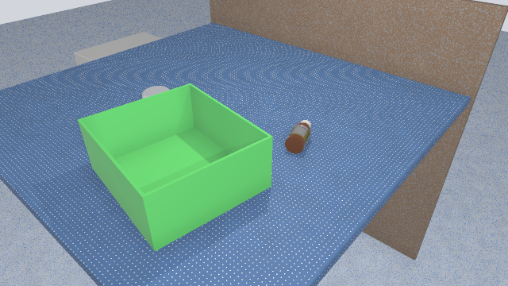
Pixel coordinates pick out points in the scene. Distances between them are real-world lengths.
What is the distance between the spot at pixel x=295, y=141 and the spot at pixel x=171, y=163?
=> 0.304 metres
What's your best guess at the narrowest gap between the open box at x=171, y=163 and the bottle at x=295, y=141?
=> 0.114 metres
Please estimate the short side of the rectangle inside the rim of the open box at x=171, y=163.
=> 0.274 metres
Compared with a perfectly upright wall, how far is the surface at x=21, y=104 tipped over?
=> 90°
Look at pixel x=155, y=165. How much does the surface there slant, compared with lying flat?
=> 0°
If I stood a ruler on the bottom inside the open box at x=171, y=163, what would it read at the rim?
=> 0.128 metres
